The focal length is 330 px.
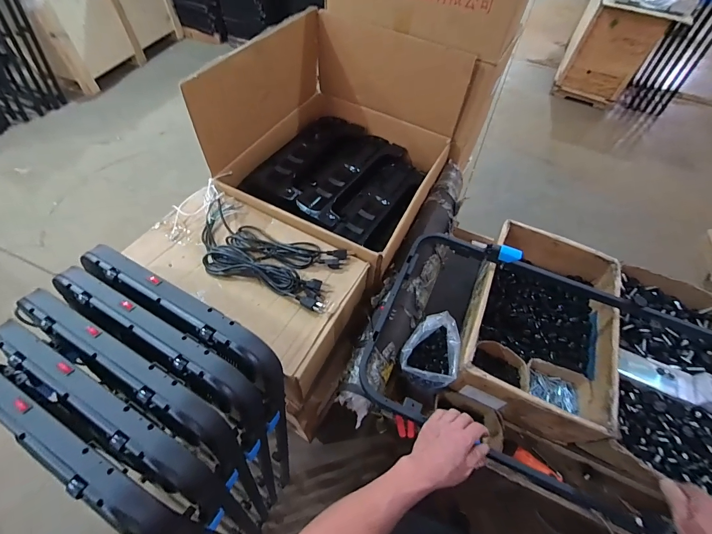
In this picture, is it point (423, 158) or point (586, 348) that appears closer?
point (586, 348)

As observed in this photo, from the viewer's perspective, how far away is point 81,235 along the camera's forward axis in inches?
79.65

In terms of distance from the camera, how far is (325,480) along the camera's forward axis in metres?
1.385

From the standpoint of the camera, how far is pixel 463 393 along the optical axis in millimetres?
872

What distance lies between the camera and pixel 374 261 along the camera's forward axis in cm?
83.8

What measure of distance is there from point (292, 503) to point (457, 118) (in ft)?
5.046

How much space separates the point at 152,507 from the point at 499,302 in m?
0.934

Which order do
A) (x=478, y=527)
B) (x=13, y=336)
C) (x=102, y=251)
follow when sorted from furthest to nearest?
(x=478, y=527)
(x=102, y=251)
(x=13, y=336)

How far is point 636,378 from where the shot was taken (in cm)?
85.8

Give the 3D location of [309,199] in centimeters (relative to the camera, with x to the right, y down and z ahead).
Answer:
(-14.4, -20.9, 103.2)

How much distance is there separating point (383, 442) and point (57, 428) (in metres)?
1.219

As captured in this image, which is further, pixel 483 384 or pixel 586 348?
pixel 586 348

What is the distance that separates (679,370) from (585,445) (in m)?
0.331

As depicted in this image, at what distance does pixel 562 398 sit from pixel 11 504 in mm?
1985

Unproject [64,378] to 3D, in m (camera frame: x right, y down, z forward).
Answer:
(-0.463, 0.177, 0.528)

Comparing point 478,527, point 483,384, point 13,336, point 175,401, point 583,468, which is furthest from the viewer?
point 478,527

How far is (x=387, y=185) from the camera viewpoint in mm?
1136

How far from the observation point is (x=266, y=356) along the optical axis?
0.600 metres

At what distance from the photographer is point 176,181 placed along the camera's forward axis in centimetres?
229.0

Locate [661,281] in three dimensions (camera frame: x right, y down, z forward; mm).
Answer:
(902, 44, 986)

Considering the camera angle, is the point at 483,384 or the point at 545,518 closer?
the point at 483,384

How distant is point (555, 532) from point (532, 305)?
92.4cm

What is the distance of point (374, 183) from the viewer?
1.107 meters
